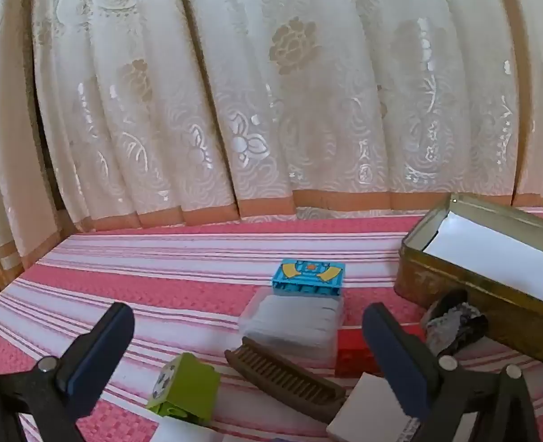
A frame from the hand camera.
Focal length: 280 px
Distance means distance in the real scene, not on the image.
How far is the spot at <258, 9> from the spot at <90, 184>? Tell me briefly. Close to 17 inches.
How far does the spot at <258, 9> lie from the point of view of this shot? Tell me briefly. I'd estimate 13 inches.
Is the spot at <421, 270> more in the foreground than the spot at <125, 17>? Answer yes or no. yes
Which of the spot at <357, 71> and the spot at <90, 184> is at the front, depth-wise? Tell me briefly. Should be the spot at <357, 71>.
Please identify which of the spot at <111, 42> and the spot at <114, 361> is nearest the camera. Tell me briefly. That would be the spot at <114, 361>.
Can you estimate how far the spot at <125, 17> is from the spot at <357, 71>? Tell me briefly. My estimate is 15 inches.
